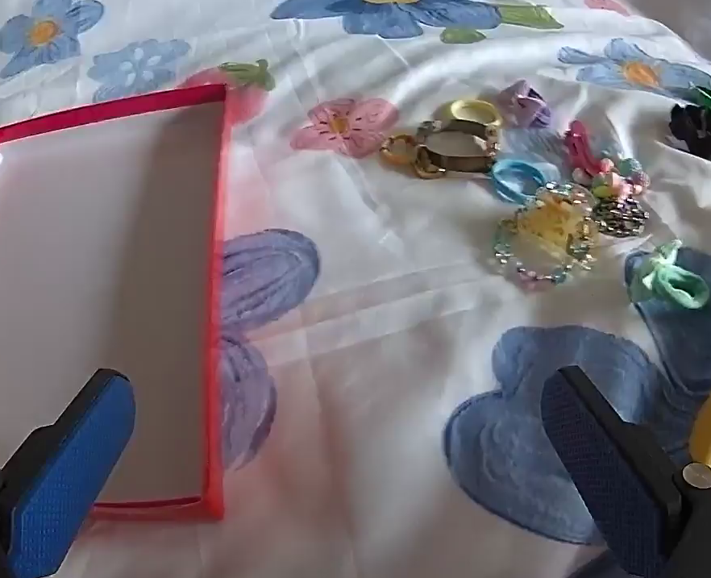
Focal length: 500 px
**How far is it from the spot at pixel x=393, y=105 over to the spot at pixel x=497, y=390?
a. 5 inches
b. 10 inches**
b. 10 inches

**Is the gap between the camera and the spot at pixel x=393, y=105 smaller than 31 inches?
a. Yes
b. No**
a. Yes

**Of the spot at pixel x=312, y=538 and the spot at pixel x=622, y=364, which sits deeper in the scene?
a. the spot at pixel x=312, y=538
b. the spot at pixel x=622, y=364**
b. the spot at pixel x=622, y=364

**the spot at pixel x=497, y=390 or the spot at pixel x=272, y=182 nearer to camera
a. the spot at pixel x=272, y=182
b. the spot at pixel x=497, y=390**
b. the spot at pixel x=497, y=390

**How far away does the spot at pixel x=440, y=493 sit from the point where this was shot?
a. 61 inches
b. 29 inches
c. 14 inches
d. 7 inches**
d. 7 inches

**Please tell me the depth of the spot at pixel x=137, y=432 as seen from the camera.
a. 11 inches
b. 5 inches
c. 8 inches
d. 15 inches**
c. 8 inches

